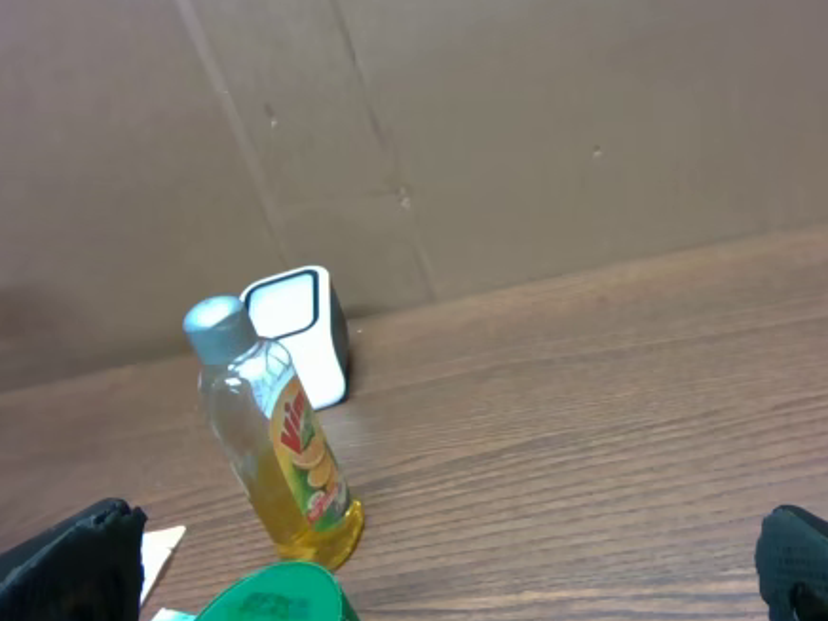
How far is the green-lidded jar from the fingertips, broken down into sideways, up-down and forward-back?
It's 6.8 cm left, 12.6 cm down and 8.7 cm forward.
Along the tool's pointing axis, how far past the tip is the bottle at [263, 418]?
19.1 cm forward.
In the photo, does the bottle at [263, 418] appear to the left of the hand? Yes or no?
yes
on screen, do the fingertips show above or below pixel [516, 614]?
In the picture, the fingertips are above pixel [516, 614].
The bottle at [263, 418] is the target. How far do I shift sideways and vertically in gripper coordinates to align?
Aligning the claw with the bottle at [263, 418] in gripper coordinates takes 10.5 cm left and 11.1 cm down.
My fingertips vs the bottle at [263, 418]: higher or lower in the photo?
The fingertips are lower in the photo.
